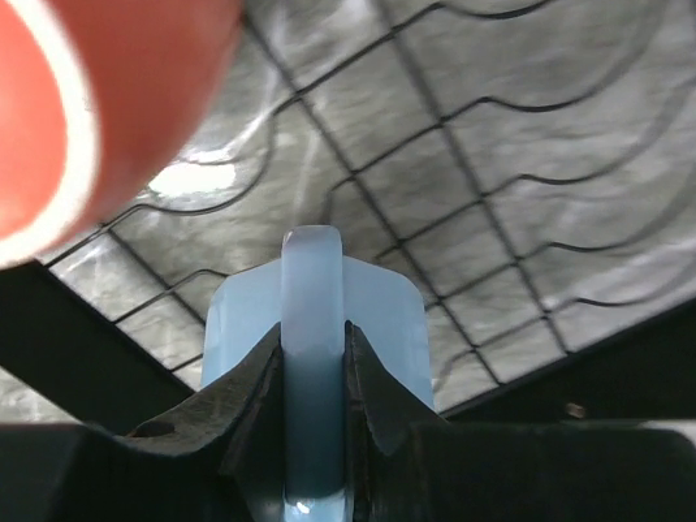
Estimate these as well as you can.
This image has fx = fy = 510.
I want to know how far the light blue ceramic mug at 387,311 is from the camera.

Close to 160 mm.

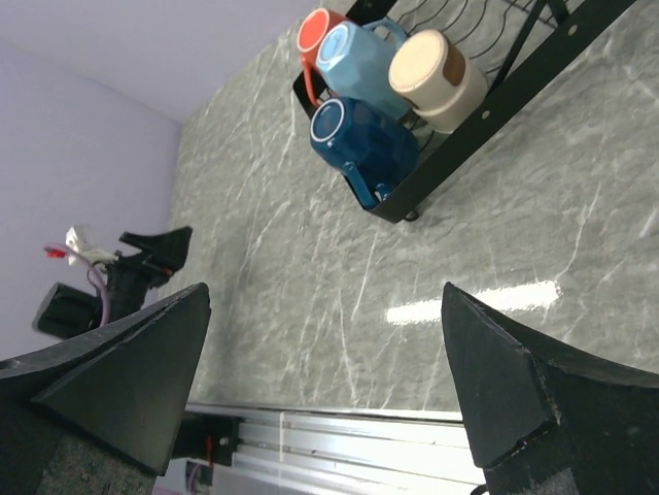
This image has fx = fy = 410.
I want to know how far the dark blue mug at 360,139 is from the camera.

Close to 408 mm.

